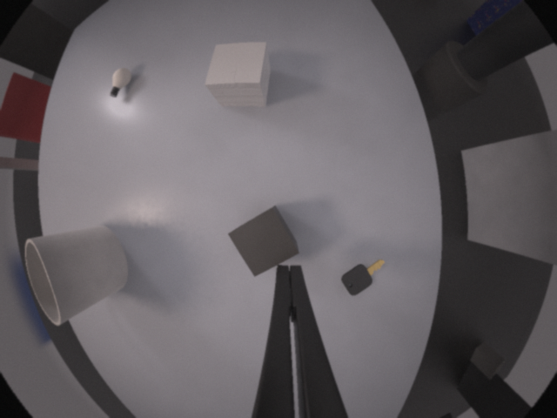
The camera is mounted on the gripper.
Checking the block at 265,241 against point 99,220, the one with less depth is the block at 265,241.
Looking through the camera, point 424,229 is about 17.2cm away.
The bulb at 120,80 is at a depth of 15.5cm.
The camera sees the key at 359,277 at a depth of 17.4cm.
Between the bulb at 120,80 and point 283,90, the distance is 20.5cm.
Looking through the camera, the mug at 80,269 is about 11.8cm away.
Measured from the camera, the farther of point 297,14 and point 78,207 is point 78,207.
